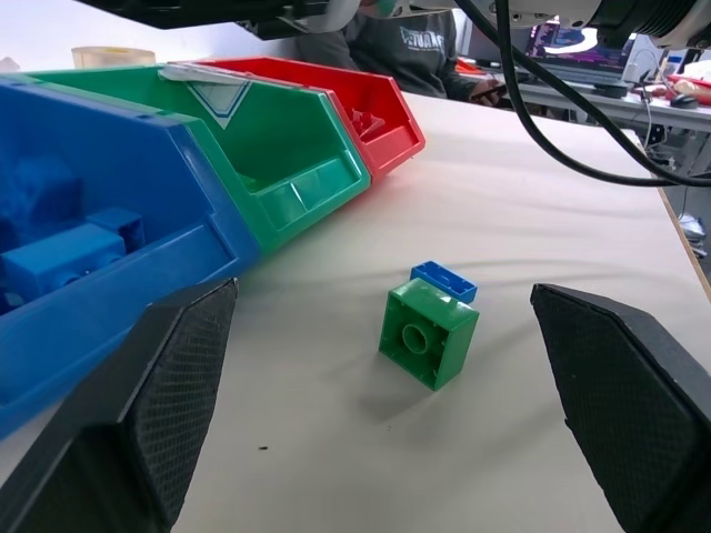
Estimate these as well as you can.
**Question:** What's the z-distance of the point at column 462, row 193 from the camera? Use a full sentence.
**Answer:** The distance from the camera to the point at column 462, row 193 is 35.5cm.

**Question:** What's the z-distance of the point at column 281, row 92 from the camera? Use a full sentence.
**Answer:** The distance from the camera to the point at column 281, row 92 is 26.3cm.

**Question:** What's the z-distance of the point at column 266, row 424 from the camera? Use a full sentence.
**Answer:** The distance from the camera to the point at column 266, row 424 is 14.5cm.

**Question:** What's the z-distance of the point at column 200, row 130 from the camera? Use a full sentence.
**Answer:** The distance from the camera to the point at column 200, row 130 is 16.6cm.

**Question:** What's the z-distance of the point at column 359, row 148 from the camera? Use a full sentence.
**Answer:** The distance from the camera to the point at column 359, row 148 is 27.1cm.

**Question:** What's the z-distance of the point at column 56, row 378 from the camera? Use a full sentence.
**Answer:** The distance from the camera to the point at column 56, row 378 is 11.9cm.

